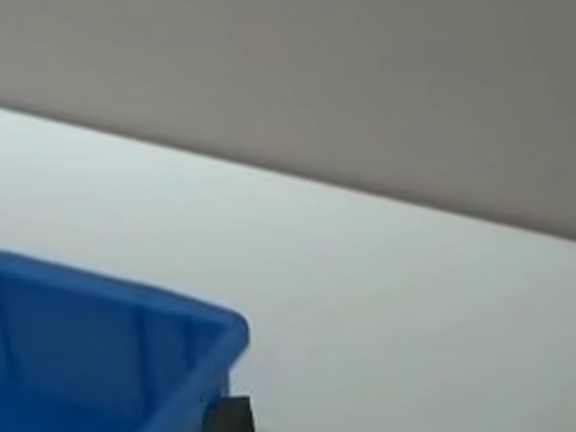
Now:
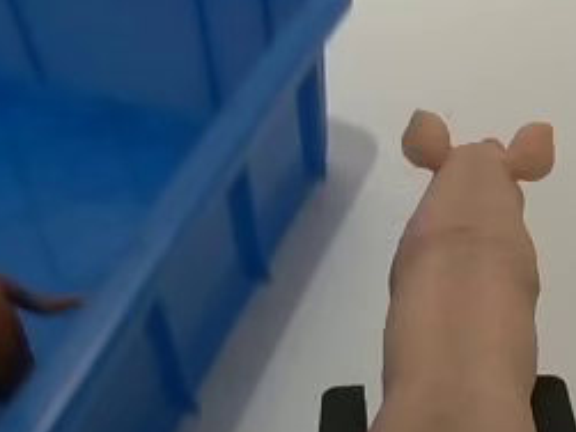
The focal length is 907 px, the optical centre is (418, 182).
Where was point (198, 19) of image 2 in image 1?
[139, 347]
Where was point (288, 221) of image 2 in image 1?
out of view
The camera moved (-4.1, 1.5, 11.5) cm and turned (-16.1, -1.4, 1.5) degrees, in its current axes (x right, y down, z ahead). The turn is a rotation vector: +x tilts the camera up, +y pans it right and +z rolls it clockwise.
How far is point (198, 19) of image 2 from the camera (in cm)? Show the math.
Same point in image 1: (139, 347)
Lens distortion: small
Without the rotation = (139, 347) rotated by (16.1, 1.4, -1.5) degrees = (167, 97)
Shift in y = 97 - 19 = 78 px
Pixels from centre = 97 - 182 = -85 px
Depth = (focal length × move down - pixels from centre × move ahead) / shift = (907 × 1.5 - (-85) × 11.5) / 78 = (1360.5 - (-977.5)) / 78 = 2338 / 78 = 30.0 cm
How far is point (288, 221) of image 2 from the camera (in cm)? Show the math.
Same point in image 1: out of view, so can't triangulate
Depth ≈ 28.7 cm
